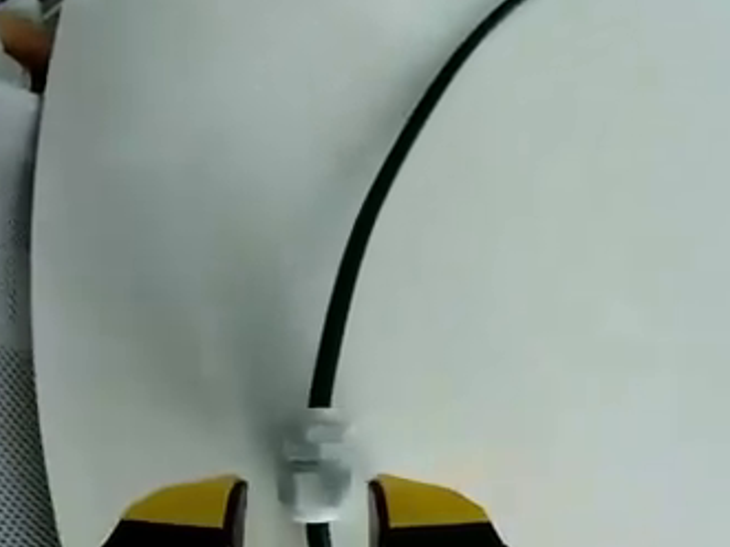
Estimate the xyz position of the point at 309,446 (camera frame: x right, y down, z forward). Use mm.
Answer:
(-13, 44, 113)

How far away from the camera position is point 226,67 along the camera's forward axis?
206 millimetres

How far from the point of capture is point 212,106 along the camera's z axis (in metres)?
0.196

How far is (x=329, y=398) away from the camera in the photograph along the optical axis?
5.06 inches

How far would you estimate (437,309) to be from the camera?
0.145 metres

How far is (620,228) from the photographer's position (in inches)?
5.78

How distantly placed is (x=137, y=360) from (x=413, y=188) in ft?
0.379

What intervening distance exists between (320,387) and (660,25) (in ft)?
0.791

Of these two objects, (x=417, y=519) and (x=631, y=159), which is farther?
(x=631, y=159)

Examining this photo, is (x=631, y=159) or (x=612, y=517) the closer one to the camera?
(x=612, y=517)

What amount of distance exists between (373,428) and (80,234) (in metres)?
0.148

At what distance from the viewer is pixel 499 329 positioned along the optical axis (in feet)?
0.458

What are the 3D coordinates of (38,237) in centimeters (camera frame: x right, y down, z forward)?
(-15.2, -1.6, 18.1)

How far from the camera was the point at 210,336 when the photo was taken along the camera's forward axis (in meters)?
0.151

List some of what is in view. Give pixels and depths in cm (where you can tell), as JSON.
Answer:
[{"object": "gland", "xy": [316, 462], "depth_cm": 11.2}, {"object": "cable", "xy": [387, 177]}]

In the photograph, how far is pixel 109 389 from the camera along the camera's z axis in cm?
14.7

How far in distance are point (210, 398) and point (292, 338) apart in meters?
0.033

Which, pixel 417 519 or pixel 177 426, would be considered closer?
pixel 417 519
